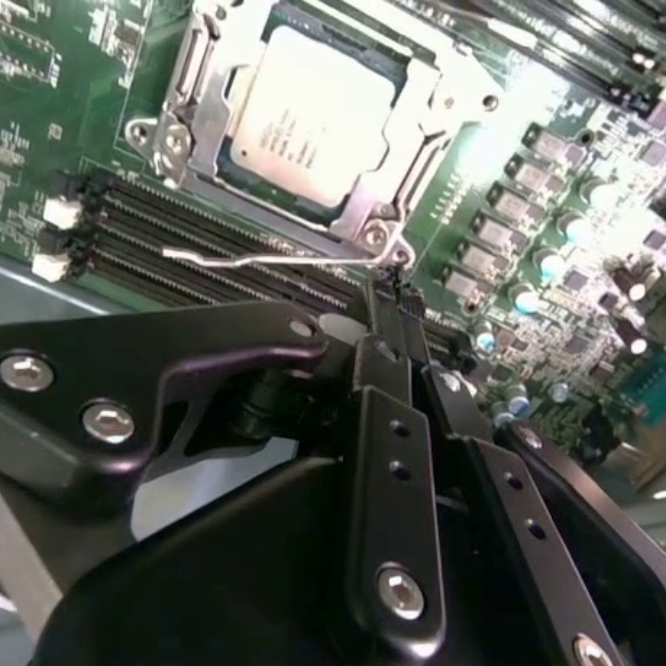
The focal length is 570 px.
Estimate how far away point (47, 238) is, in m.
0.183
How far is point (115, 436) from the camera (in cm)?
6.9
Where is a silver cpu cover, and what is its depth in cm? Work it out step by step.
Location: (316, 123)
Endpoints: (183, 42), (432, 176)
Size in the image = sqrt((432 - 183)**2 + (176 - 42)**2) = 283 px
Actual size ~ 8.3 cm
Depth = focal length * actual size / size in the image = 570 * 8.3 / 283 = 16.7 cm
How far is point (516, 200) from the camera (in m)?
0.180
